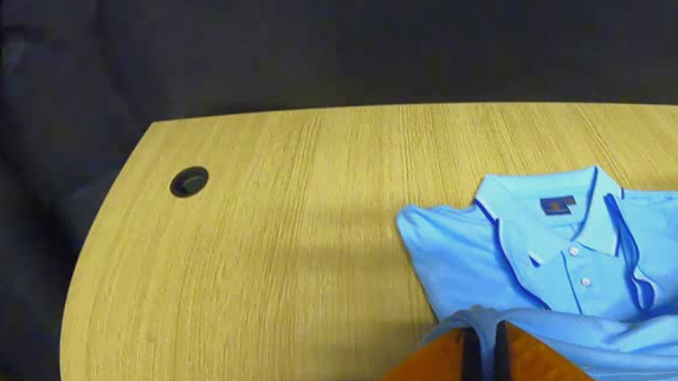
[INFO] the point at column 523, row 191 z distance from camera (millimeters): 371
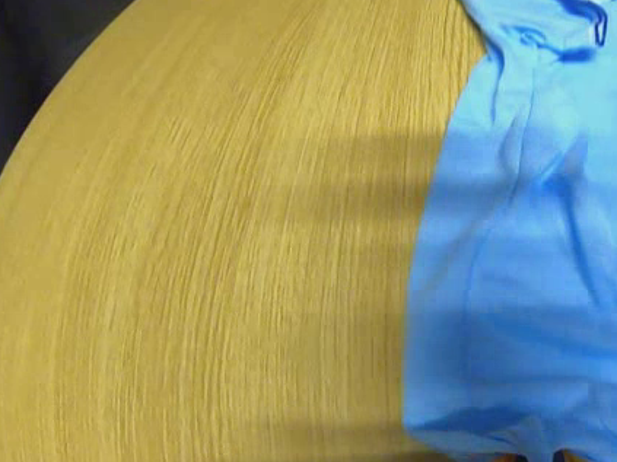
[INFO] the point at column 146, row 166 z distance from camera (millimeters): 330
